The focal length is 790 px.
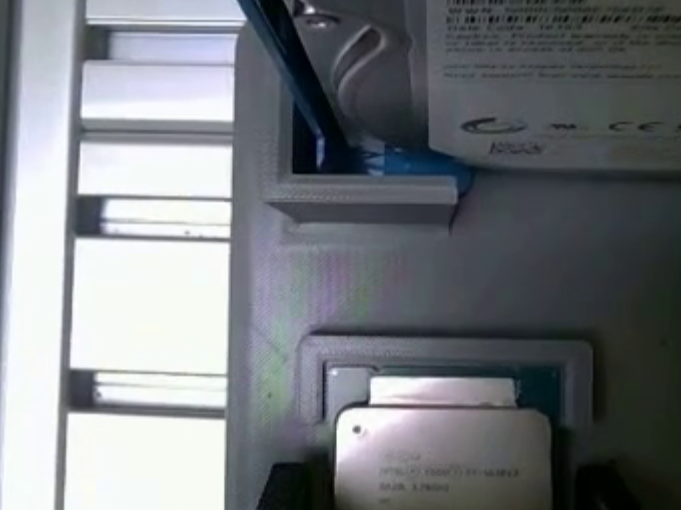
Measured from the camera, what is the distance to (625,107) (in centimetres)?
10.8

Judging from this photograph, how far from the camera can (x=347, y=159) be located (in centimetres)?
14.7

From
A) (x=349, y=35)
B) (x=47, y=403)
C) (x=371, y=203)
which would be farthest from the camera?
(x=47, y=403)

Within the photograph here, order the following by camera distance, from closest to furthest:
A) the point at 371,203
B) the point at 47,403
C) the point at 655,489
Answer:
the point at 371,203
the point at 655,489
the point at 47,403

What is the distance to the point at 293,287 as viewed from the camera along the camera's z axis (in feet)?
0.547

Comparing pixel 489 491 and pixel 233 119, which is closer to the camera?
pixel 489 491

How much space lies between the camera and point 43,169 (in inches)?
7.15

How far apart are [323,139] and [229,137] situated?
46mm

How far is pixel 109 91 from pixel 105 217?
29mm

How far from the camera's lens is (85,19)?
183 millimetres

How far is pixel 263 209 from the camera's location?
6.63 inches

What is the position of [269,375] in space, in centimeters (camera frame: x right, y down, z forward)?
(-1.5, 2.5, 16.6)

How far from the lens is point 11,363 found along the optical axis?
18.1 centimetres

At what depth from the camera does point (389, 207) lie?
0.135 metres

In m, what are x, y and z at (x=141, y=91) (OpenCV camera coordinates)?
(-0.045, -0.037, 0.180)

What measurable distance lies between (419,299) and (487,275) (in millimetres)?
15

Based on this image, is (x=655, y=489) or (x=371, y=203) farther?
(x=655, y=489)

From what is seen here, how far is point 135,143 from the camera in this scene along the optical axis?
18.0 centimetres

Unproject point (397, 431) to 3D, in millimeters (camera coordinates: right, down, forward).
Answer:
(11, 33, 149)

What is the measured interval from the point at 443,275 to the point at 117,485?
3.39 inches

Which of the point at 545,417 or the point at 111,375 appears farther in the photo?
the point at 111,375

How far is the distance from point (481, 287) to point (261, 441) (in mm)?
56

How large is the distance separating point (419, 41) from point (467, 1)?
0.51 inches
